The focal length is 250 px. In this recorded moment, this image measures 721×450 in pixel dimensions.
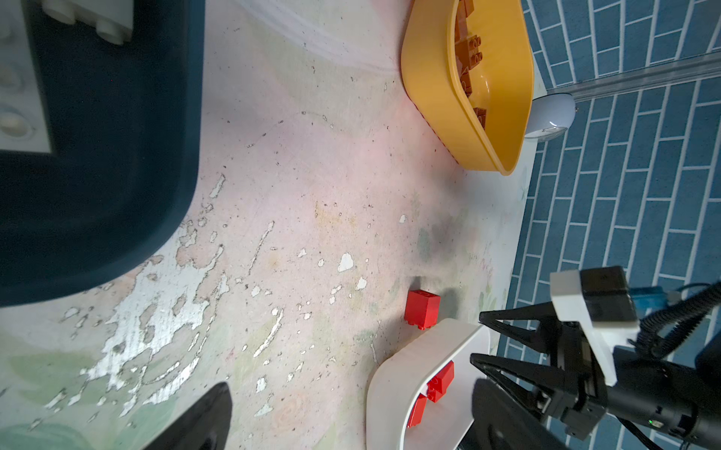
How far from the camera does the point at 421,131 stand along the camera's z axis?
0.310m

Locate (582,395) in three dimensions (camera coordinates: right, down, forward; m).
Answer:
(0.194, 0.121, 0.210)

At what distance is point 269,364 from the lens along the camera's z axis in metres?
0.215

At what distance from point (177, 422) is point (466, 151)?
363mm

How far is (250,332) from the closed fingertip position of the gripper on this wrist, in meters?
0.132

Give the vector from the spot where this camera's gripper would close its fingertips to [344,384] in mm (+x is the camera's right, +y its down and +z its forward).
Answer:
(-9, 101, 188)

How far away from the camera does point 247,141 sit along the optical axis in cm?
17.7

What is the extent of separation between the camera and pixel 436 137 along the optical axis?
0.335m

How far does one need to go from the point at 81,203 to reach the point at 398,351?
13.36 inches

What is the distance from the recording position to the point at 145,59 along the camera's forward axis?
0.131 metres

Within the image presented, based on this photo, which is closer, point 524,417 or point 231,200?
point 524,417

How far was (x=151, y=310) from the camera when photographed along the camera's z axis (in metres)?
0.154

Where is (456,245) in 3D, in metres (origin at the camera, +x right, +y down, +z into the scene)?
(0.176, 0.009, 0.424)

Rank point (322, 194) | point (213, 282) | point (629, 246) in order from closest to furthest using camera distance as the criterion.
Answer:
point (213, 282) → point (322, 194) → point (629, 246)

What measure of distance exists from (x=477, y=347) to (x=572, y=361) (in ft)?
0.638

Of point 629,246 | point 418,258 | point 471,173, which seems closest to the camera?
point 418,258

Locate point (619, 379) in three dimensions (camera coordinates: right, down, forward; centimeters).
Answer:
(22.5, 10.8, 21.1)

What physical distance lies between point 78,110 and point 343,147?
0.551ft

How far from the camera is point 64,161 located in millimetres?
120

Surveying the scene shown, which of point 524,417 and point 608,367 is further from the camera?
point 608,367

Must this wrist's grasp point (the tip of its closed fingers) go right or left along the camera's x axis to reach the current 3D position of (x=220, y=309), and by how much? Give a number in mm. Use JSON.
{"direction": "left", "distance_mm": 95}

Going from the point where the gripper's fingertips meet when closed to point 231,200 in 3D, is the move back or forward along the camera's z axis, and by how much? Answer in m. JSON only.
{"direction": "forward", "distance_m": 0.080}

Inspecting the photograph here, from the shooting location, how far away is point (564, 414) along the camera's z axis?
0.214 metres

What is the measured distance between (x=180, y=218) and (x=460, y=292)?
46.0 centimetres

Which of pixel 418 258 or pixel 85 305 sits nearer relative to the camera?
pixel 85 305

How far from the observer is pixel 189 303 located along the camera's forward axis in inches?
6.59

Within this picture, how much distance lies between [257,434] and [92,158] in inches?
8.70
